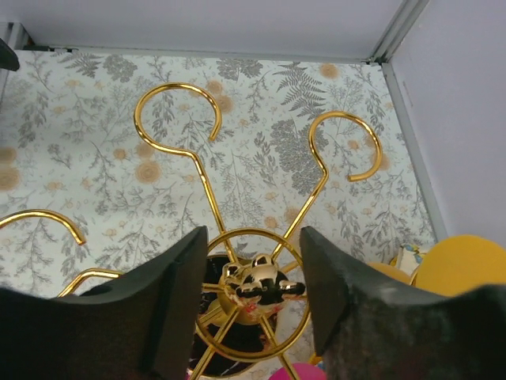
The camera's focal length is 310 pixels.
Check the distance from my fingertips to the flower-printed table cover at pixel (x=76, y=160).
Options: 0.178 m | 0.113 m | 0.278 m | 0.435 m
0.435 m
